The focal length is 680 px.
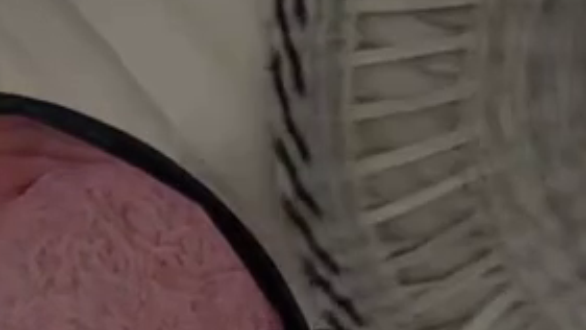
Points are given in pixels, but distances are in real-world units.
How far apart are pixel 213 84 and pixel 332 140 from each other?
4.7cm

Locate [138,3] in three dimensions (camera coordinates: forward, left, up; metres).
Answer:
(0.245, 0.055, 0.057)

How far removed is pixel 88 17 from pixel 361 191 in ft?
0.385

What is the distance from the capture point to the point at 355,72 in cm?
22.8

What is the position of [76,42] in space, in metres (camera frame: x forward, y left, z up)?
(0.251, 0.080, 0.045)

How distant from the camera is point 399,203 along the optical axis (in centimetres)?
22.6

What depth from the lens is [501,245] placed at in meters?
0.223

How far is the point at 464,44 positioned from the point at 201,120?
0.091m

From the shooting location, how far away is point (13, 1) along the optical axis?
0.255 m

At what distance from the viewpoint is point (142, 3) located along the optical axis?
244 millimetres

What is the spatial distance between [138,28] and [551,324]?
0.571 feet

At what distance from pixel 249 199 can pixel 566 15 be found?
0.380 ft

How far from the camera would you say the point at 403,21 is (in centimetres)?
22.5

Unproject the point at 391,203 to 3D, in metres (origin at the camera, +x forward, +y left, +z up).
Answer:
(0.227, -0.032, -0.013)

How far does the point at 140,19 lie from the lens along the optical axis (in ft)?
0.804

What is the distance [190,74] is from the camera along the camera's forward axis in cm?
24.3

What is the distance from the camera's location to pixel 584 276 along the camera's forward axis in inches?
8.58
